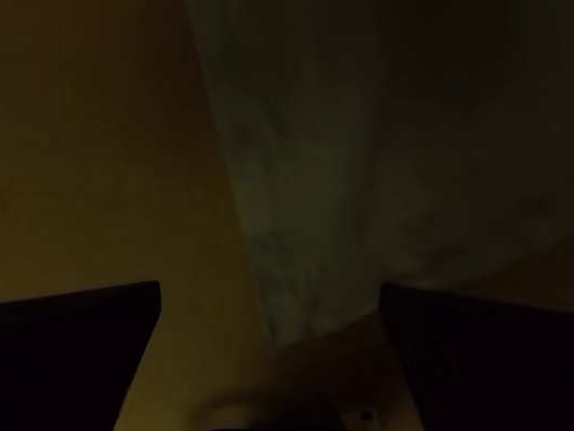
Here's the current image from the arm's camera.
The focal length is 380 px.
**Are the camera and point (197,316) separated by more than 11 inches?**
no

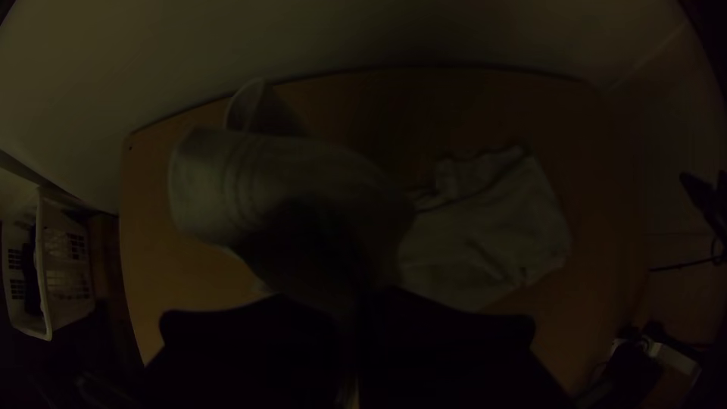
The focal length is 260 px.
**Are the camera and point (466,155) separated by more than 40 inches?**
no

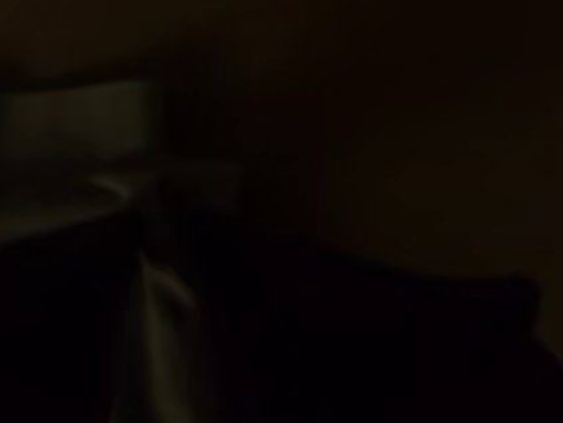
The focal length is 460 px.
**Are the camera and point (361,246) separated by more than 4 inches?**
yes

